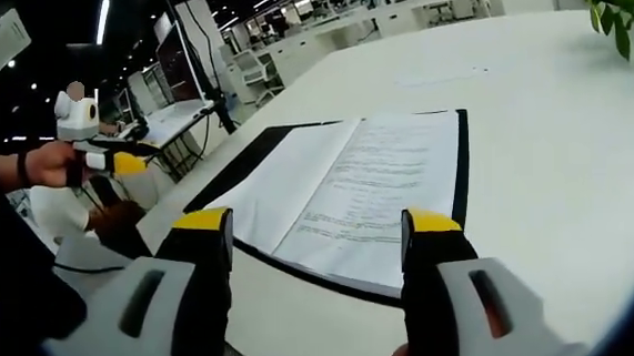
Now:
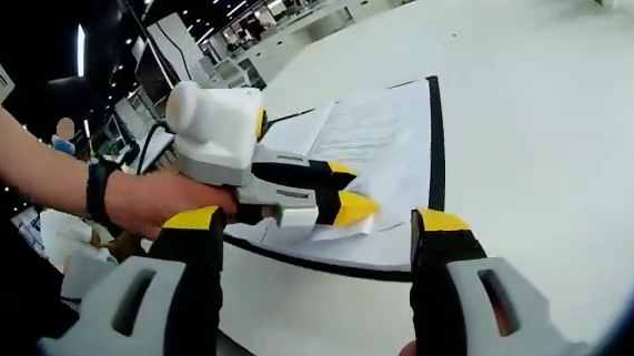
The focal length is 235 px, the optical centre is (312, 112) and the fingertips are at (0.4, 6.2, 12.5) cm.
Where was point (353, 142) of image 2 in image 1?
[379, 165]
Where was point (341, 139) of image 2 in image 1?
[366, 160]
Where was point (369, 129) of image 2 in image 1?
[395, 154]
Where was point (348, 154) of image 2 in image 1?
[372, 177]
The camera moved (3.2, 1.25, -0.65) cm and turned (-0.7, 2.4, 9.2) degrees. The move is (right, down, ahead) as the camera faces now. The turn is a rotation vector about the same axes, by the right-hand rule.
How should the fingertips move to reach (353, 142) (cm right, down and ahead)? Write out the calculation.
In image 1: (379, 165)
Lens distortion: too large to triangulate
Estimated depth: about 32.7 cm
Right of the camera: about 5.8 cm
Down from the camera: about 4.3 cm
Offset = (right, down, depth) - fingertips = (5.8, 4.3, 32.7) - (0.4, 6.2, 12.5) = (5.4, -1.9, 20.2) cm
Between the fingers? no
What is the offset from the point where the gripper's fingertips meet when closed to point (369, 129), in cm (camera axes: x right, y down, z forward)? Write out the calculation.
In image 1: (395, 154)
Lens distortion: too large to triangulate
Estimated depth: about 33.1 cm
Right of the camera: about 8.2 cm
Down from the camera: about 2.5 cm
Offset = (right, down, depth) - fingertips = (8.2, 2.5, 33.1) - (0.4, 6.2, 12.5) = (7.8, -3.7, 20.6) cm
Between the fingers? no
